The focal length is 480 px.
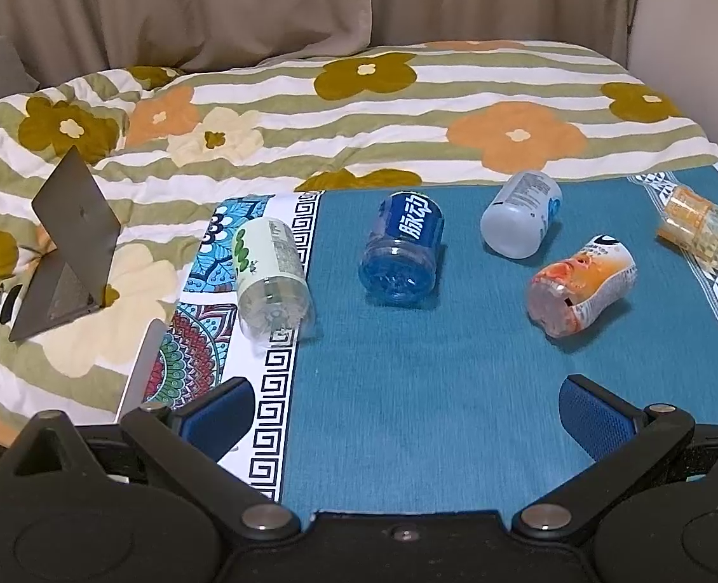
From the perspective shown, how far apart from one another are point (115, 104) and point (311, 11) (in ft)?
2.175

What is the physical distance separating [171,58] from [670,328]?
167.0cm

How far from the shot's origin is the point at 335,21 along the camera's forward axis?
4.162 ft

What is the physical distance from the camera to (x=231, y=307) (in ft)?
1.457

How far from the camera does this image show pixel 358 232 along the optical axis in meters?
0.493

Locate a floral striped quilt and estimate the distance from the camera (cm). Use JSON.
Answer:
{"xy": [353, 118], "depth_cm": 101.5}

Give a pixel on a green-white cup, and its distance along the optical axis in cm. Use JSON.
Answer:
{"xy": [272, 270], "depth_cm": 38.3}

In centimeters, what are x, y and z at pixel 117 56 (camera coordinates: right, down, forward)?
(-85.4, -78.7, 133.5)

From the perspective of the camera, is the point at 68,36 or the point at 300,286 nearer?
the point at 300,286

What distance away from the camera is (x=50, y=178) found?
0.654m

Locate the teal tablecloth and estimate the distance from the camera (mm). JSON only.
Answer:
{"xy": [417, 391], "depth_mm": 362}

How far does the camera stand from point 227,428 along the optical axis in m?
0.126

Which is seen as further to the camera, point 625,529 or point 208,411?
point 208,411

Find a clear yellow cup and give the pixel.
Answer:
(697, 225)

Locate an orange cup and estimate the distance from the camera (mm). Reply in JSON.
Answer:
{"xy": [582, 283], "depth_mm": 335}

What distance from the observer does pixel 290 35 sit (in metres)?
1.333

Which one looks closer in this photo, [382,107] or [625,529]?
[625,529]

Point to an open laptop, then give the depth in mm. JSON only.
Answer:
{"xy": [70, 258], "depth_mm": 657}

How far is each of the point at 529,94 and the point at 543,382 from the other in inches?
35.25

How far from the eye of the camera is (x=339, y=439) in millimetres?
343

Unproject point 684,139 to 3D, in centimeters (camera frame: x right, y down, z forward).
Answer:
(67.7, -31.8, 78.6)

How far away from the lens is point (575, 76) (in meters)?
1.067

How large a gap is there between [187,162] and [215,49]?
67.6 centimetres
